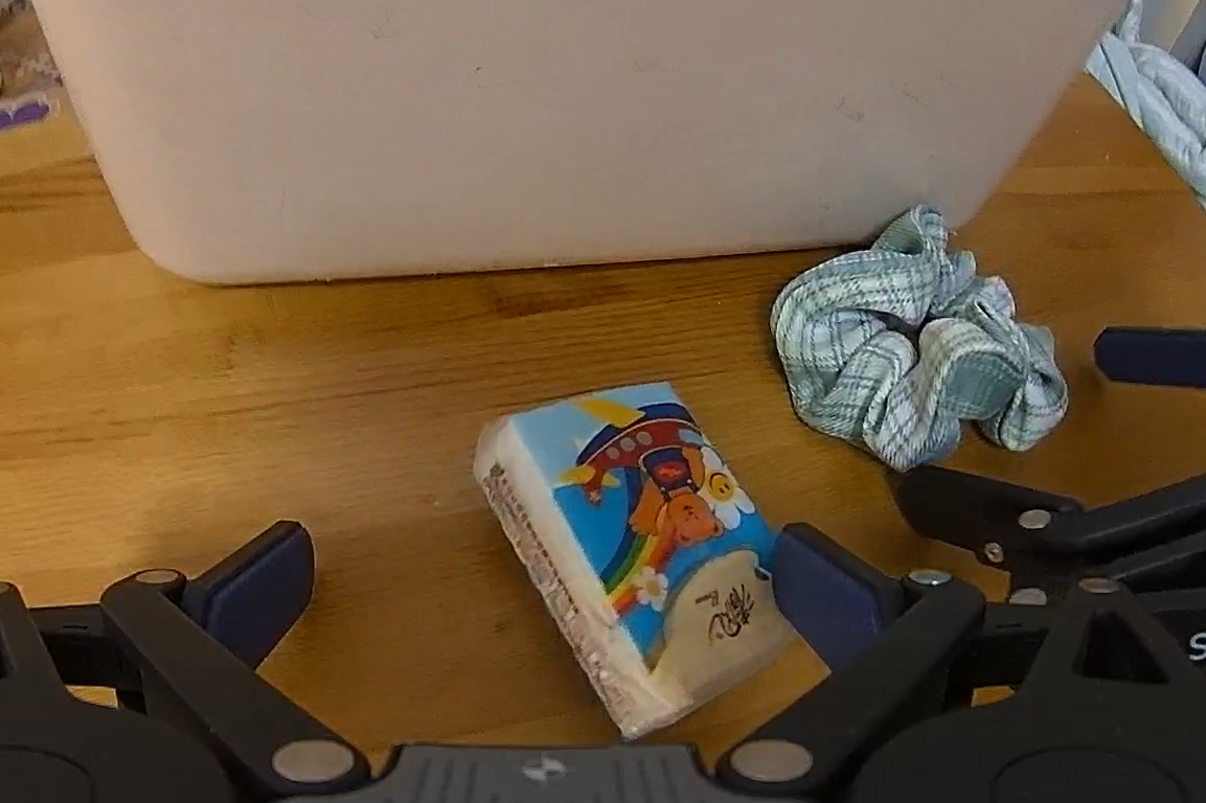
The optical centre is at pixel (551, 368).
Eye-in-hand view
Question: With the camera at the origin and axes x forward, y left, z up, what are the coordinates of the scrunchie in m?
Answer: 0.183, -0.095, 0.001

Question: Give three numbers, x, y, z, in m: the position of the colourful tissue pack relative to the camera, with axes x forward, y left, z up.
Answer: 0.137, -0.016, -0.034

